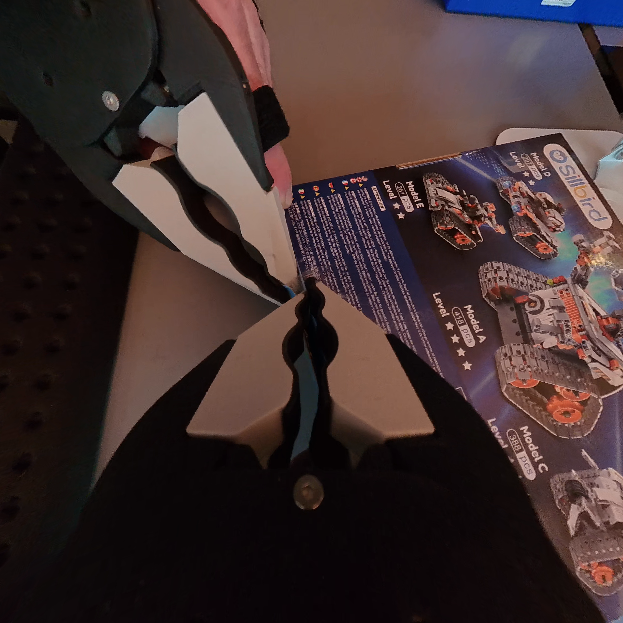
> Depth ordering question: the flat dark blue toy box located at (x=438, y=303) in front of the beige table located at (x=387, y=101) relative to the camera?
yes
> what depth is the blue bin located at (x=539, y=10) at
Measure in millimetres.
326 millimetres
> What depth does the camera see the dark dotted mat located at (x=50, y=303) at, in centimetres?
17.1 centimetres
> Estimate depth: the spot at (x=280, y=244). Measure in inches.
5.2 inches
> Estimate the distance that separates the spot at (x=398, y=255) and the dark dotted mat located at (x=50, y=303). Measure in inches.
8.9 inches
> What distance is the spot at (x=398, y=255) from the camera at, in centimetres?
15.8 centimetres
